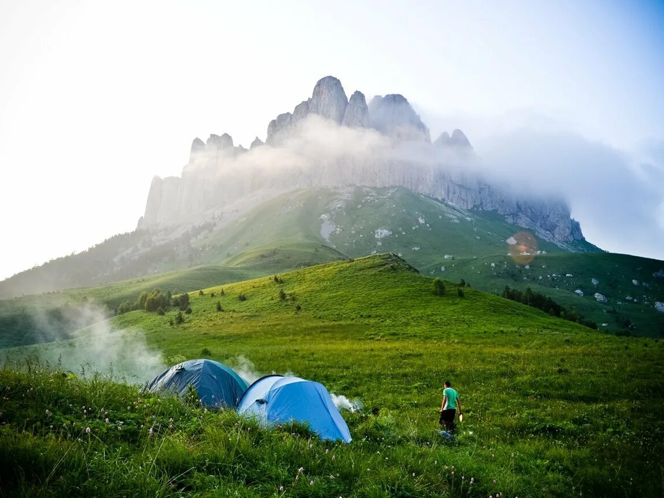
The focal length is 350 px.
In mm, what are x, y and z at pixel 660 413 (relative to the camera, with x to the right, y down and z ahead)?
(15955, 8068, 16924)

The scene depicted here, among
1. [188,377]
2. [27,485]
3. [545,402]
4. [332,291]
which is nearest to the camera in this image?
[27,485]

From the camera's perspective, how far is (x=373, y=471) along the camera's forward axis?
704 centimetres

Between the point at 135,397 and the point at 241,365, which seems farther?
the point at 241,365

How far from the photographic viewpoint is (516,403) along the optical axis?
18.9 meters

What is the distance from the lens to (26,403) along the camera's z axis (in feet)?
22.9

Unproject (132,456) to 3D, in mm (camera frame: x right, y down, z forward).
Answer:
(-3360, 3520, 5784)

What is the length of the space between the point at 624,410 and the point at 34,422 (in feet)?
76.3

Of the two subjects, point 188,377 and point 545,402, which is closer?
point 188,377

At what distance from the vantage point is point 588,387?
21623 mm

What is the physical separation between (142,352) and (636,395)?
43848mm

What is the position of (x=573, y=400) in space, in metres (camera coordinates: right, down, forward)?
(13.75, 8.75, 19.82)

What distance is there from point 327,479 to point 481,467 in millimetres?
4866

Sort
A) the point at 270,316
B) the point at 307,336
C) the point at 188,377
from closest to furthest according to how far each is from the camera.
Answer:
the point at 188,377
the point at 307,336
the point at 270,316

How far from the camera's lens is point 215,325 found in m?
55.6

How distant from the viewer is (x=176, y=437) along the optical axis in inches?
269

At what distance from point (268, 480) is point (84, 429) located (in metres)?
3.61

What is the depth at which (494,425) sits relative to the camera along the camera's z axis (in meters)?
15.3

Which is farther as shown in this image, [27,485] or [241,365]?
[241,365]

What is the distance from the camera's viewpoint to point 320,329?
49112 mm

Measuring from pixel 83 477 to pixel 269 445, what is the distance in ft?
10.7

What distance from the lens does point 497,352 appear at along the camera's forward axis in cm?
3249

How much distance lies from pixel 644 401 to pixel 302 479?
876 inches
